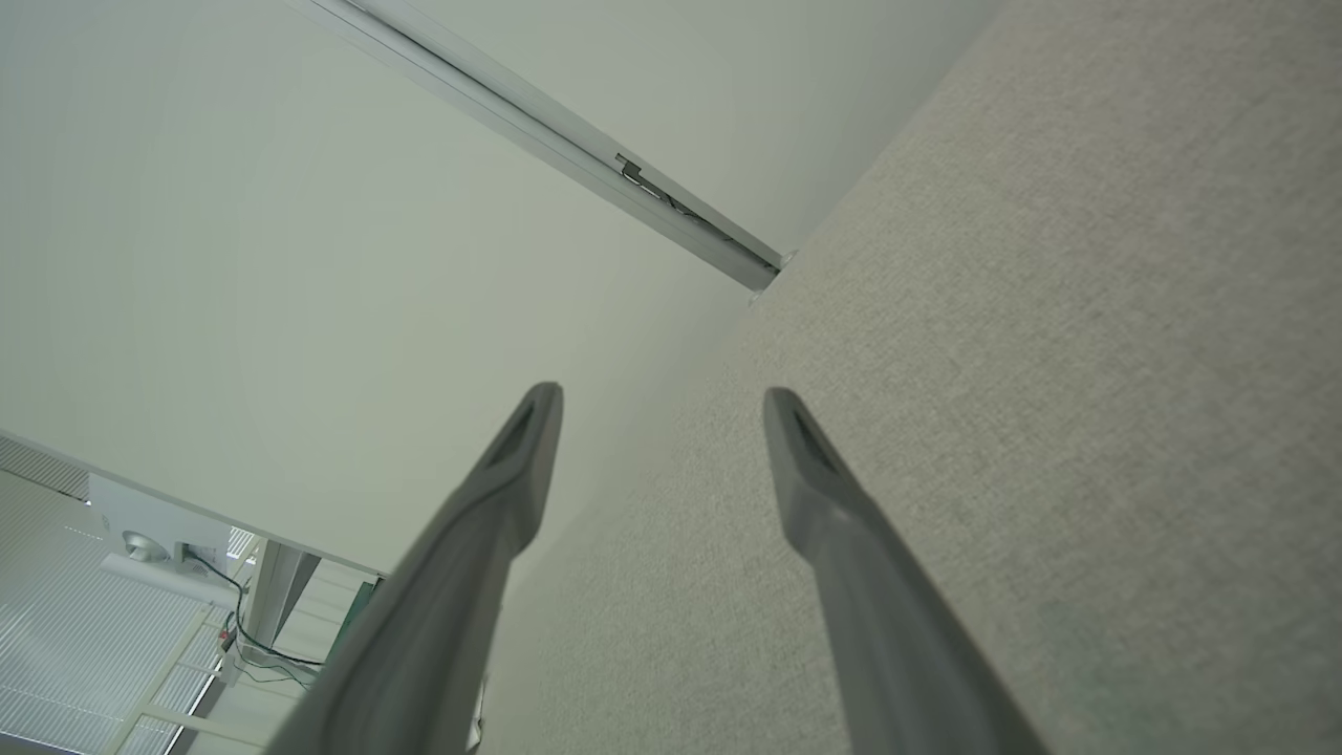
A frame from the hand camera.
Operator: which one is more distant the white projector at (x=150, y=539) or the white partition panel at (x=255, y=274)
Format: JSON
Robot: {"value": "white projector"}
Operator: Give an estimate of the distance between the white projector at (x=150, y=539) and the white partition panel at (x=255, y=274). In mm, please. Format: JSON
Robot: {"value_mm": 1278}
